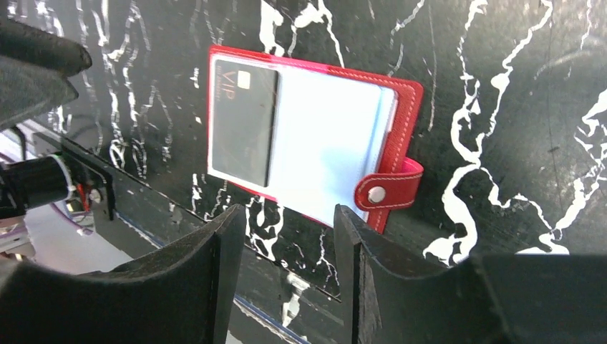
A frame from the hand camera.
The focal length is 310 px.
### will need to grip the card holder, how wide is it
9.9 centimetres

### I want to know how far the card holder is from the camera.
19.7 centimetres

